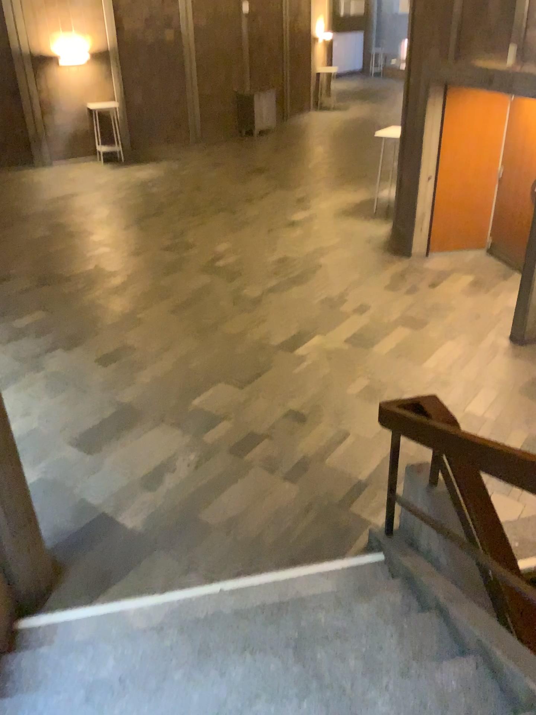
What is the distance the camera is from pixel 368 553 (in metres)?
3.40

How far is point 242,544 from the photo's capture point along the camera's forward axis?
3.55m

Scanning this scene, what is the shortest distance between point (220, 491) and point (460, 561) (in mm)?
1613

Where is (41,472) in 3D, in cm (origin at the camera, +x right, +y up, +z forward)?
(-158, -86, 416)

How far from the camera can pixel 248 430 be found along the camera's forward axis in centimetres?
457

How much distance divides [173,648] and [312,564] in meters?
1.04

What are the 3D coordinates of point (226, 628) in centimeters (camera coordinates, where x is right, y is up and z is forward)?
(-19, -128, 272)

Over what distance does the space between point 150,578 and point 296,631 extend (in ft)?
3.36

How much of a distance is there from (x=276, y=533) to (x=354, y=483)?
0.70 metres

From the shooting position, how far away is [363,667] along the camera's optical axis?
7.56 ft

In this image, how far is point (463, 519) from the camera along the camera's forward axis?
302 cm

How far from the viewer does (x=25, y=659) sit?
2.69 meters

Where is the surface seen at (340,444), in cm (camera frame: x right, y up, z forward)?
(55, -70, 439)

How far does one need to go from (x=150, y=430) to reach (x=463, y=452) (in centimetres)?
288

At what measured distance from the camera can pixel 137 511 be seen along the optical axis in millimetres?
3818

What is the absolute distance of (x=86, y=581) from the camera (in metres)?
3.27

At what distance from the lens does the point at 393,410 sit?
3.08 meters

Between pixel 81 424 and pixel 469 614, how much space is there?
10.5ft
